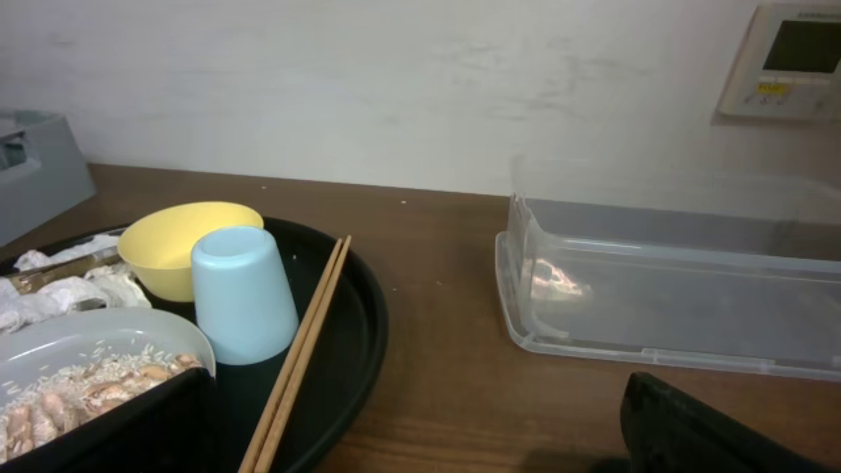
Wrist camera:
Question: Which vertical edge of the picture, right or left, is nearest to the blue cup?
Answer: left

Question: With pixel x increasing to the right, is the image centre's x minus the blue cup's x-coordinate positive or negative?
Answer: positive

